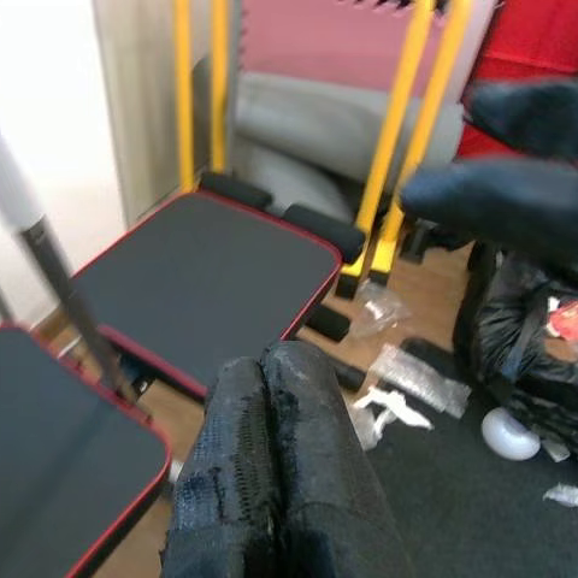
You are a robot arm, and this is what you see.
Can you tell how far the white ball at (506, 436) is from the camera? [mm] 954 millimeters
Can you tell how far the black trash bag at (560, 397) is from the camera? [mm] 917 millimeters
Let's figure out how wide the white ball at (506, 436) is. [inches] 2.9 inches
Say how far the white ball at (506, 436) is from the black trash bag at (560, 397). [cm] 12.3 centimeters
